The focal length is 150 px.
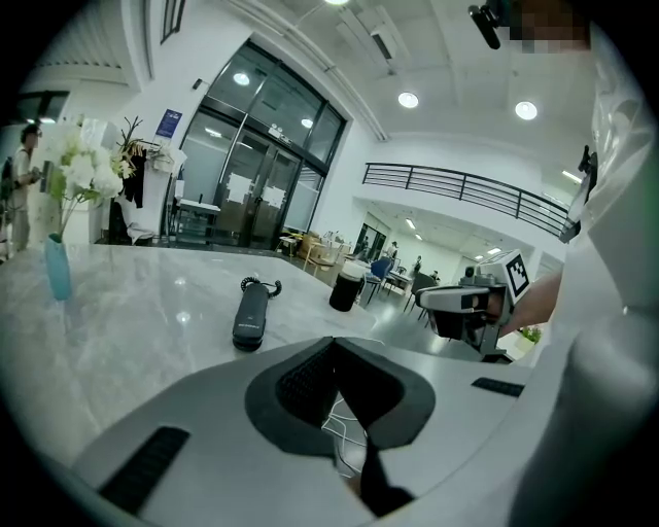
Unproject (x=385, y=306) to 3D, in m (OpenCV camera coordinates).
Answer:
(1.063, 0.853, 2.856)

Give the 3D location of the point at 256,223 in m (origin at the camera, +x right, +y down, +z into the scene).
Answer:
(-1.713, -0.894, 3.369)

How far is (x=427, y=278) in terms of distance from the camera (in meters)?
2.46

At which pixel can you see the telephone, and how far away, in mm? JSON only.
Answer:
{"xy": [251, 315], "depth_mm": 255}

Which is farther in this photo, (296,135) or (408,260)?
(408,260)

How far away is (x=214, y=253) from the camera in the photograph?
585mm

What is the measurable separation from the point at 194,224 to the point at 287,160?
2.54 m

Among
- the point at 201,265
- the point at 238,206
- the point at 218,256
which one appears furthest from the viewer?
the point at 238,206

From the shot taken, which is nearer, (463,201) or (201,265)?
(201,265)

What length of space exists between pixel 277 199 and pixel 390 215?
4207 millimetres

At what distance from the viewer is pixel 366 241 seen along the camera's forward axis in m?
5.70

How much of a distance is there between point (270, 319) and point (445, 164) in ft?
16.86

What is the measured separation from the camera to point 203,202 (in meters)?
2.40

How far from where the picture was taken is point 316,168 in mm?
3922

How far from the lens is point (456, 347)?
193.9 centimetres

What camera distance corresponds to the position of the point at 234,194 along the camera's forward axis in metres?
2.78

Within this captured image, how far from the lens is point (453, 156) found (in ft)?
9.98

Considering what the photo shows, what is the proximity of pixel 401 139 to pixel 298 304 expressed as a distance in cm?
586.4
